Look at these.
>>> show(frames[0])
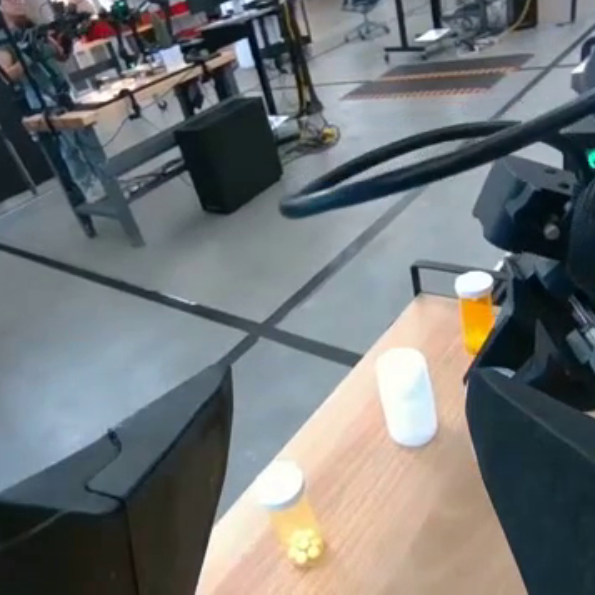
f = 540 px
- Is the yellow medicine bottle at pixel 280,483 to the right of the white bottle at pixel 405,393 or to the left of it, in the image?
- left
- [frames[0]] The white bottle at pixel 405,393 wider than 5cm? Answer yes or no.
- no
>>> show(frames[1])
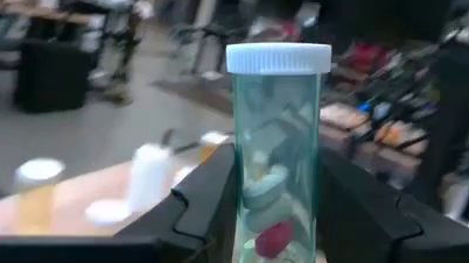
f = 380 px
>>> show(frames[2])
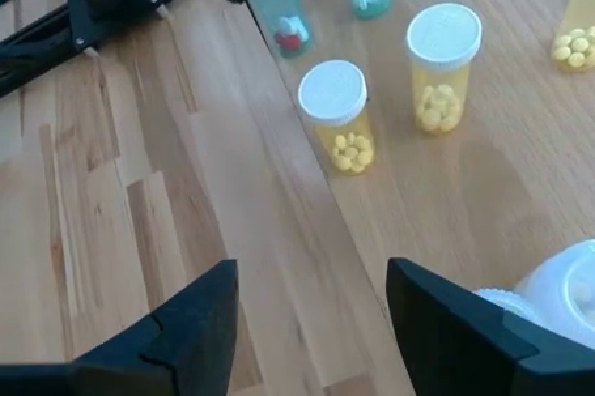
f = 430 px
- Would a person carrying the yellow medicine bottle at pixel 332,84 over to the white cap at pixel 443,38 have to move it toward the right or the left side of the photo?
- right
